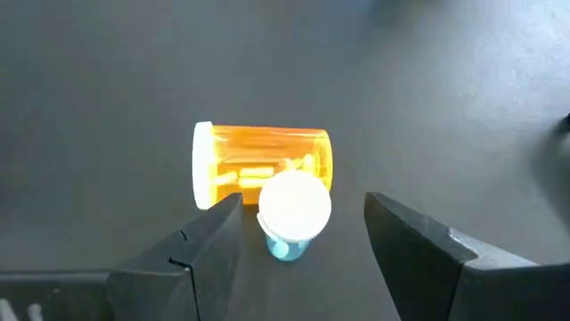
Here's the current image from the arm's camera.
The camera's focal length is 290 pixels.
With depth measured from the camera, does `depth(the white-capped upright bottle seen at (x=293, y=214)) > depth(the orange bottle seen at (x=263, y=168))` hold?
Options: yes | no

no

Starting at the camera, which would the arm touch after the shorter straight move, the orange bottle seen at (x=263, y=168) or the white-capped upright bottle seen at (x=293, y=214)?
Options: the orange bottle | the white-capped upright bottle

the white-capped upright bottle

